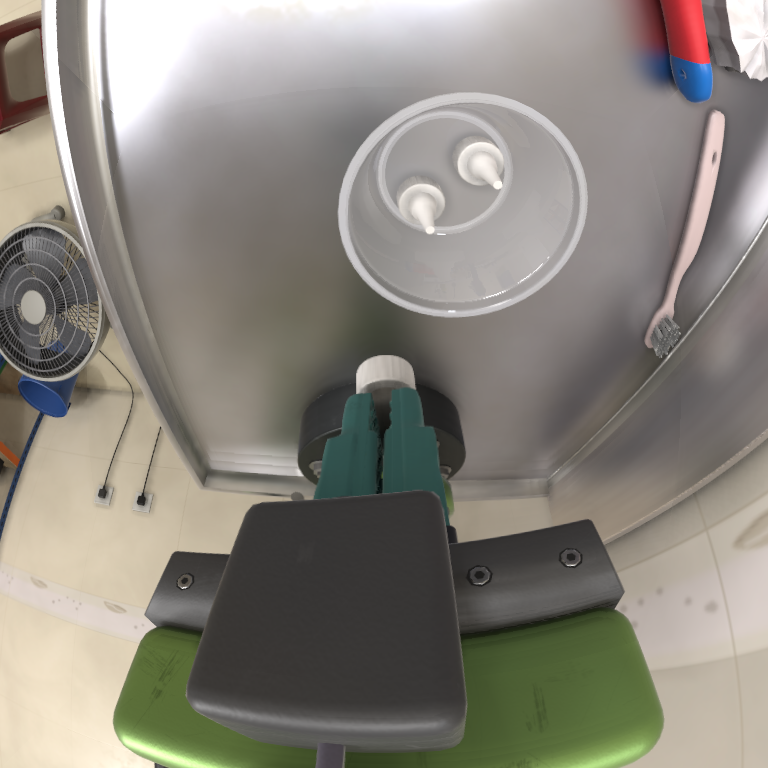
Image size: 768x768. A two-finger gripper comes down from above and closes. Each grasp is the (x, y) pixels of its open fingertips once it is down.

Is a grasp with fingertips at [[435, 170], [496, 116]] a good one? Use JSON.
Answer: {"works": false, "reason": "slips"}

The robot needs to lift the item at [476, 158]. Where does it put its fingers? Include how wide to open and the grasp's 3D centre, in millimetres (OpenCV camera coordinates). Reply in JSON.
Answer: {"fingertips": [[447, 188], [511, 141]], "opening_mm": 44, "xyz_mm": [50, -115, 172]}

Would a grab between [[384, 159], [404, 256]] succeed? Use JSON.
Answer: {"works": false, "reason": "slips"}

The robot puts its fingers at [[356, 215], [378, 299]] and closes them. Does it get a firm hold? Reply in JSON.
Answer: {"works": false, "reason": "misses"}

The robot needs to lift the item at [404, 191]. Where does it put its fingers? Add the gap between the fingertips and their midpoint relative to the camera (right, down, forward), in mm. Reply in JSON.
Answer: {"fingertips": [[386, 213], [458, 194]], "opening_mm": 41, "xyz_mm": [21, -99, 191]}

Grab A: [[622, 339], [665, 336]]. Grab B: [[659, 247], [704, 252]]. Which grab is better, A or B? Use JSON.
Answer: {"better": "B", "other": "off_balance"}

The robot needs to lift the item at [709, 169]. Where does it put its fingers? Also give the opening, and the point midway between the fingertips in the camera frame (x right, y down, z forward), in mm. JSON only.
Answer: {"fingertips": [[668, 247], [701, 246]], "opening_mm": 39, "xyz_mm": [239, -109, 219]}

